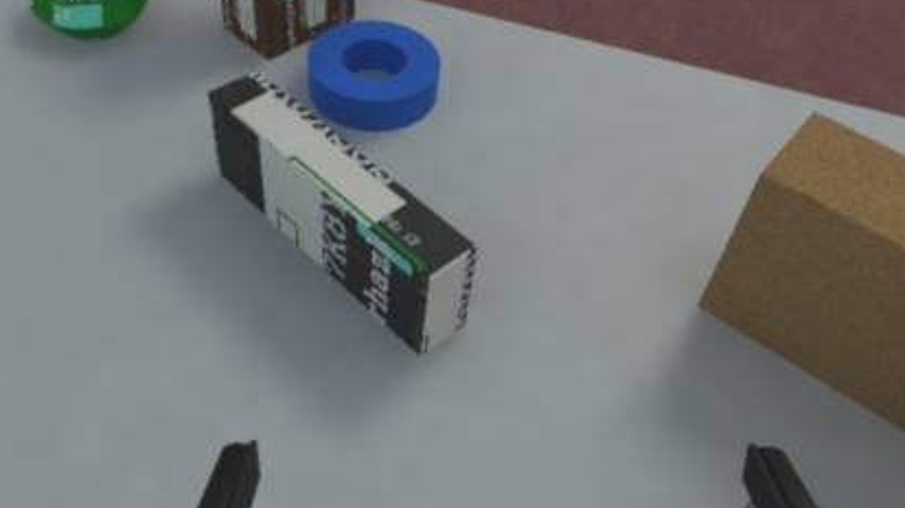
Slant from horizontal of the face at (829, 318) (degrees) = 90
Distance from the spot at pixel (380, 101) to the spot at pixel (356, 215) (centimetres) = 11
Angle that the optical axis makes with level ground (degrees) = 48
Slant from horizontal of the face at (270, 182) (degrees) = 90
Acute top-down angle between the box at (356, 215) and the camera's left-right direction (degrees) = 45
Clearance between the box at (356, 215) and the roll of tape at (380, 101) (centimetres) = 4
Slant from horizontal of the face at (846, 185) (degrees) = 0
